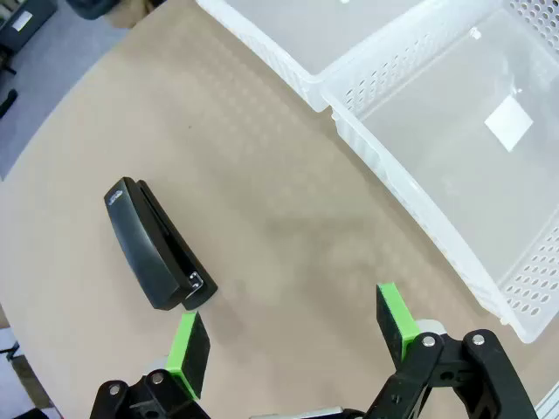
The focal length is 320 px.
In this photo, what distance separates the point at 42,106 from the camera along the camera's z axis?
1.447 meters

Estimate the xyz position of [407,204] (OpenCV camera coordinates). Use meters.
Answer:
(0.087, -0.007, 0.209)

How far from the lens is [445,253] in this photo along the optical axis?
7.68 inches

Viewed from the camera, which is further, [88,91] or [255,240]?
[88,91]

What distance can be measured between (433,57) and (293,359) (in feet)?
0.950

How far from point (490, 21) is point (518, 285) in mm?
266

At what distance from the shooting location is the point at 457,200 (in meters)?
0.228

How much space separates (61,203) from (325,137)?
0.277 m

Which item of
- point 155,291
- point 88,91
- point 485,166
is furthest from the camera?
point 88,91

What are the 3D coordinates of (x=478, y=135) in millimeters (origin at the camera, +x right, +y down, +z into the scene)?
(169, -68, 230)

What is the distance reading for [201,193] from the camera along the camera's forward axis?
260 millimetres

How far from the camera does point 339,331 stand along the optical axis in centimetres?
23.2

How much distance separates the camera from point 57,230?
28.0cm

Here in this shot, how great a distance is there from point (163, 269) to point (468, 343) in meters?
0.185

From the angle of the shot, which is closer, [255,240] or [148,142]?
[255,240]

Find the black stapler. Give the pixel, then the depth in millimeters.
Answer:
[158, 253], 208 millimeters

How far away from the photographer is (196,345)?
0.122 meters

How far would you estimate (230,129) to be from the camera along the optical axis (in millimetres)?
263
